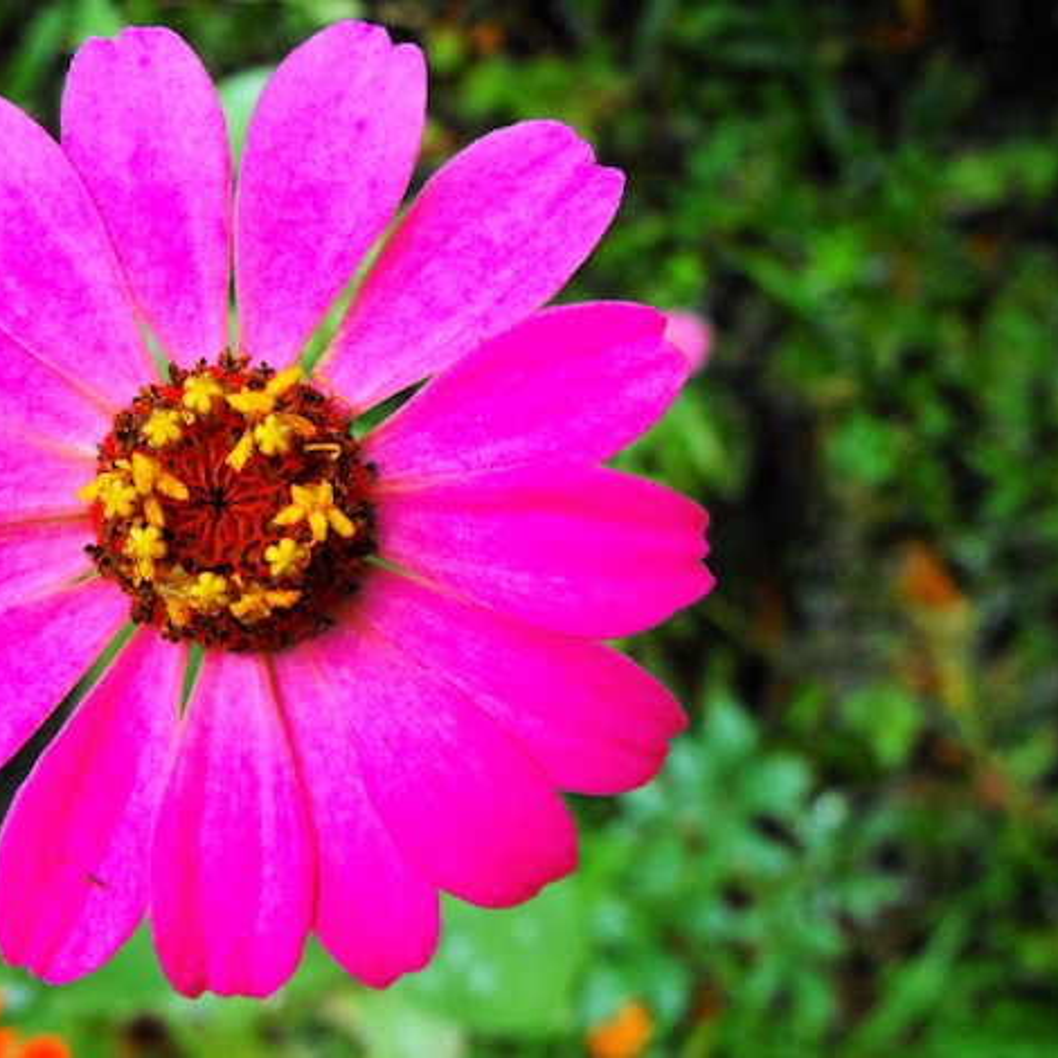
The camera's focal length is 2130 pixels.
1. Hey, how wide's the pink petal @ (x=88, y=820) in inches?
I'd say 0.3 in.
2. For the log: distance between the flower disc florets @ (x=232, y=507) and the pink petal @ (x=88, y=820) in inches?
My estimate is 0.8 in.
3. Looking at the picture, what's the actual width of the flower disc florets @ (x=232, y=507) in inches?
Best guess: 0.7 in.
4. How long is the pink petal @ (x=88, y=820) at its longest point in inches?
Looks like 0.8 in.
